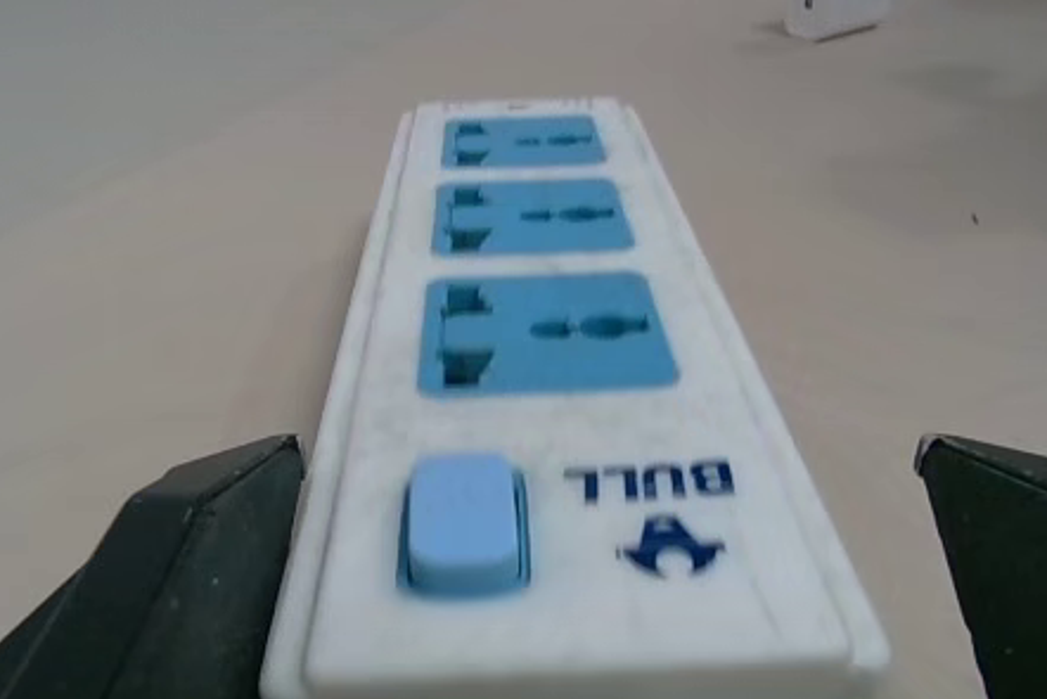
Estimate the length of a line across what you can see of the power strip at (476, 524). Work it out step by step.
Actual size ≈ 5.9 cm
Opposite edges: (286, 586), (784, 426)
Apparent size = √((784 - 286)² + (586 - 426)²) = 523 px
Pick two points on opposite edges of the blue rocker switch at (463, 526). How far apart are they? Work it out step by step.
Actual size ≈ 1.2 cm
Opposite edges: (406, 526), (524, 526)
Apparent size = 524 - 406 = 118 px
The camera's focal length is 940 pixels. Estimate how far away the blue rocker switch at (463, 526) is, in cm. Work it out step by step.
Depth = focal length × actual size / apparent size = 940 × 1.2 / 118 = 9.6 cm
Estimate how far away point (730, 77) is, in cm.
33.6
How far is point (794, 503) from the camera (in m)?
0.098
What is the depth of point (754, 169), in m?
0.264
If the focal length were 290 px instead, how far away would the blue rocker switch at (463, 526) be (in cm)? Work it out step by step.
Depth = focal length × actual size / apparent size = 290 × 1.2 / 118 = 2.9 cm
